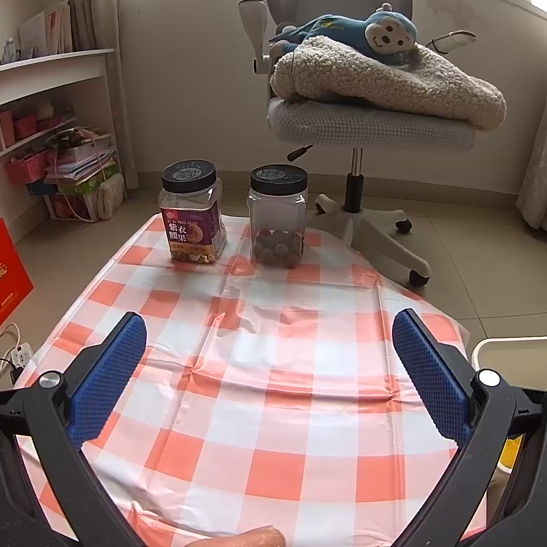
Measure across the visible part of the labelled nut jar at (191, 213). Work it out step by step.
Actual size ≈ 18.8 cm
Edges: (187, 160), (195, 263)
Size in the image = √((195 - 187)² + (263 - 160)²) = 103 px
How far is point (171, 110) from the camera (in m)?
1.30
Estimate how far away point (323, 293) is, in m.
0.48
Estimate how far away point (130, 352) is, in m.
0.10
